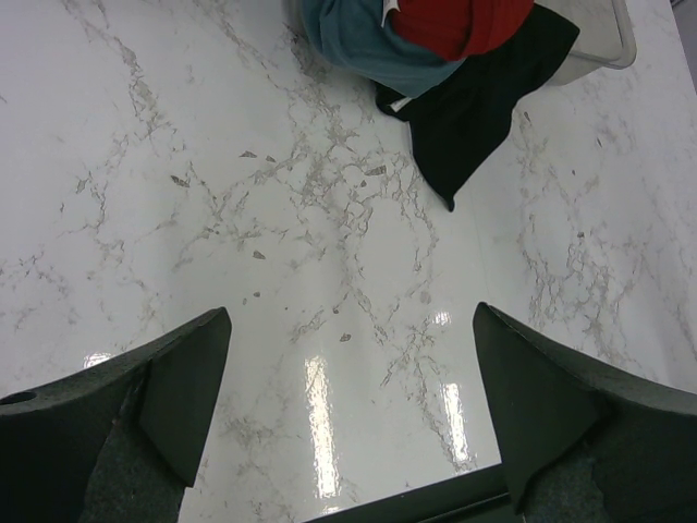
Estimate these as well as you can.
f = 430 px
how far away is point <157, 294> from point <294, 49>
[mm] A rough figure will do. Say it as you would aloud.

two hundred seventy millimetres

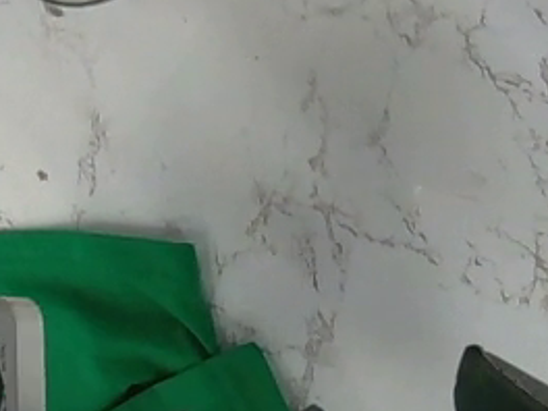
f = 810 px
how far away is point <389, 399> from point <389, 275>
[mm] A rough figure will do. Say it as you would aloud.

fifty-four millimetres

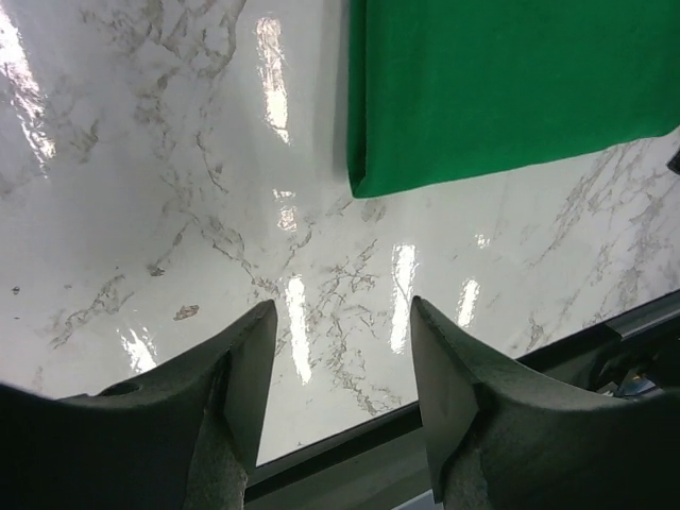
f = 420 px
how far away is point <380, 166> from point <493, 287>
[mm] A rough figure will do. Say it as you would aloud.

one hundred forty-five millimetres

